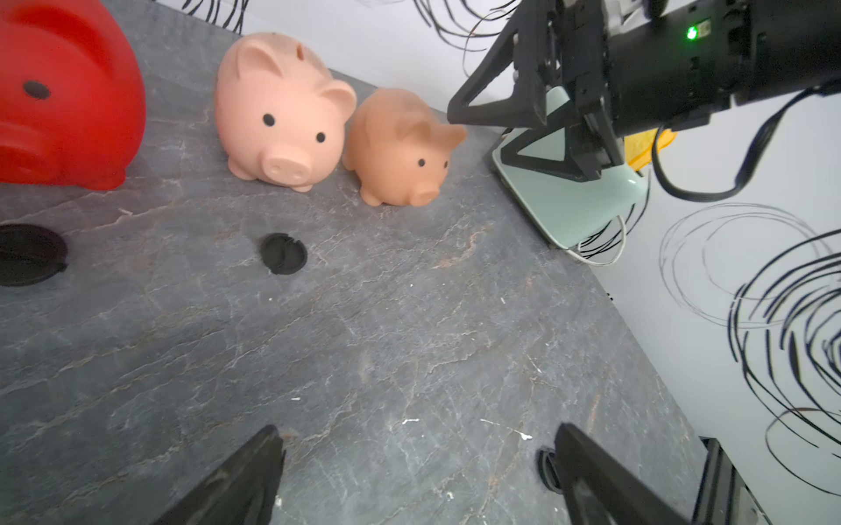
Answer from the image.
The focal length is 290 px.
- the peach-tan pig seen at 401,146 ahead of fingertips along the approach axis (m): 0.233
- the peach-tan pig seen at 401,146 sideways distance from gripper (m): 0.015 to the left
- the peach-tan pig seen at 401,146 vertical misalignment, end effector frame (m): 0.056 up
